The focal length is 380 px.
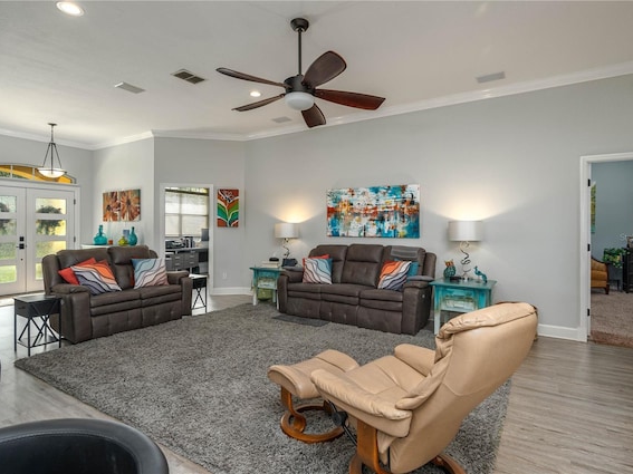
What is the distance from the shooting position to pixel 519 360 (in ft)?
5.57

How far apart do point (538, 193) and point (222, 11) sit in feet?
12.9

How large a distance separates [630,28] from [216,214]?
233 inches

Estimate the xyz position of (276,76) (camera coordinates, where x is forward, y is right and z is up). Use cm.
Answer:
(436, -47, 185)

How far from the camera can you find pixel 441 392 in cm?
146

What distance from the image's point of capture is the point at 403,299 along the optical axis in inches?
177

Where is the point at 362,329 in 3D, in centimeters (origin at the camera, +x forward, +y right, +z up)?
(466, 55, -113)

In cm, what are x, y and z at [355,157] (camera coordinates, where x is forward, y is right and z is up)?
(588, 59, 122)

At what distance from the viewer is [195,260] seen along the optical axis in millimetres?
8759

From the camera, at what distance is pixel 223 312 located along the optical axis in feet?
17.8

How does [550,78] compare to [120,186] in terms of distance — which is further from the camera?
[120,186]

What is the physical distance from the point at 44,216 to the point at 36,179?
732 millimetres

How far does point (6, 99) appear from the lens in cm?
508

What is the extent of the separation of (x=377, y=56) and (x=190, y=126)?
3786mm

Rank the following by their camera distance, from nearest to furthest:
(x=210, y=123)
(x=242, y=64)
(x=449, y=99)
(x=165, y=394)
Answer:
(x=165, y=394) → (x=242, y=64) → (x=449, y=99) → (x=210, y=123)

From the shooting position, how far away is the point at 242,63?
158 inches

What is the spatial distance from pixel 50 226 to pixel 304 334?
19.6 feet

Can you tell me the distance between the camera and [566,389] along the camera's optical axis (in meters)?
3.02

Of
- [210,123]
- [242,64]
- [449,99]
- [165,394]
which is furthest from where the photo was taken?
[210,123]

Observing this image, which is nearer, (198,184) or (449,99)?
(449,99)

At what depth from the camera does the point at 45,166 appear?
720 cm

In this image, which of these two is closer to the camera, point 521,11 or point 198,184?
point 521,11

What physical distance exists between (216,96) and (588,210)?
4.67m
